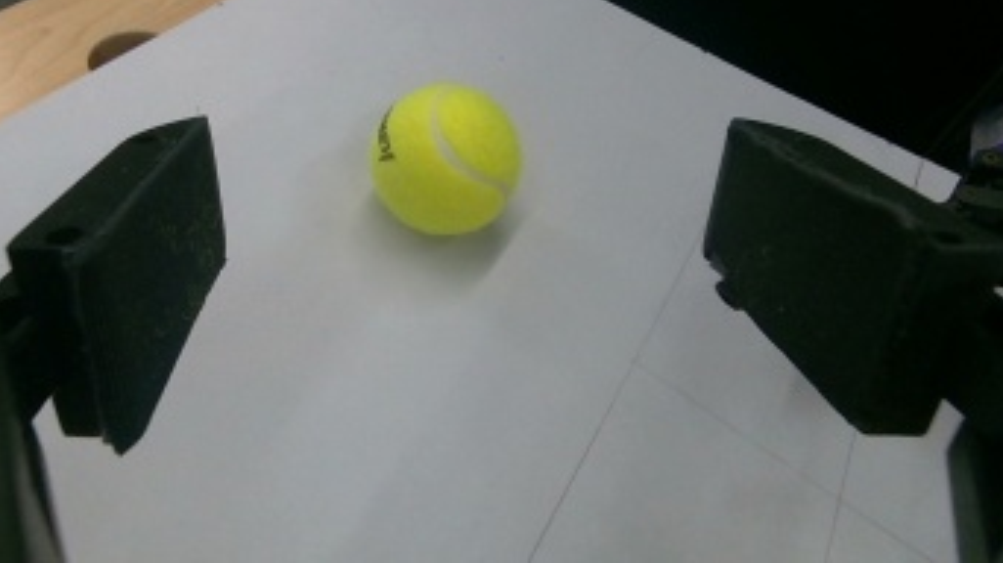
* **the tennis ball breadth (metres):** 0.063
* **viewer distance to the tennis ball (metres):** 0.255
